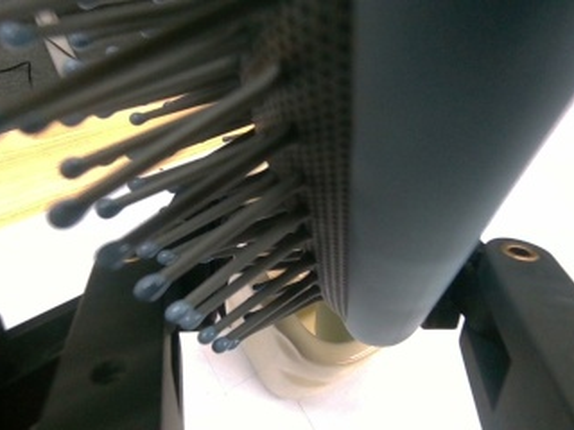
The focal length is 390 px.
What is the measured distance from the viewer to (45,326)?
0.07m

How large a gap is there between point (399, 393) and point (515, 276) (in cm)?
17.0

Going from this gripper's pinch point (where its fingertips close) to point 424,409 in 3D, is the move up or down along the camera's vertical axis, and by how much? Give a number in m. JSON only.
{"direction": "down", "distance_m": 0.112}

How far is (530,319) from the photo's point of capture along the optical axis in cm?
6.2

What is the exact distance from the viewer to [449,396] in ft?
0.72

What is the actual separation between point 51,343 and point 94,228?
195 mm

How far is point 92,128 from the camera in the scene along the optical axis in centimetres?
30.8

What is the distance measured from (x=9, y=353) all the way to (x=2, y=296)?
0.635 ft

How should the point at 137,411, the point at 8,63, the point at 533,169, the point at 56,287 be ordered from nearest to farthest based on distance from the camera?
the point at 137,411
the point at 56,287
the point at 533,169
the point at 8,63

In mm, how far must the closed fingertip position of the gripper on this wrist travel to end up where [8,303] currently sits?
200

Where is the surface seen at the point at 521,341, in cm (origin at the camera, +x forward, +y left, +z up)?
(6.1, -3.7, -2.0)

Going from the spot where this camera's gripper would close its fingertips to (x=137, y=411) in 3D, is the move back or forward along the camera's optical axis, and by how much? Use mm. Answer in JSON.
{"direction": "back", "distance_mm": 60}

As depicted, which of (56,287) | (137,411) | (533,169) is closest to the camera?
(137,411)

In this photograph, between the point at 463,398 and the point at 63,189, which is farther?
the point at 63,189

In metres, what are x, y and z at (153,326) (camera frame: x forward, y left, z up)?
(0.061, 0.021, -0.018)

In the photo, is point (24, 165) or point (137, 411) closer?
point (137, 411)

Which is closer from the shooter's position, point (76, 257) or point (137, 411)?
point (137, 411)

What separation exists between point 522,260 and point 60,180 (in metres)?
0.29

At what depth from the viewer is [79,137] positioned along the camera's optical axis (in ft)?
0.99

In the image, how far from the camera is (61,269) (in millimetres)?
229

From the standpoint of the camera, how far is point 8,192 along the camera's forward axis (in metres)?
0.27

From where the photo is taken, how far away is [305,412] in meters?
0.20

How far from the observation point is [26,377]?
62mm

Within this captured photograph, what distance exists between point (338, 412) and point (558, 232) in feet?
0.70

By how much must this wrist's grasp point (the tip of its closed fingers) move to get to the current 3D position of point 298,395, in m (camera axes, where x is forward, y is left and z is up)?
(0.092, -0.002, -0.097)

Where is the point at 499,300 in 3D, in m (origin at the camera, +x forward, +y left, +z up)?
(0.070, -0.038, -0.015)

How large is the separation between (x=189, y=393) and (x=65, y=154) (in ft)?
0.66
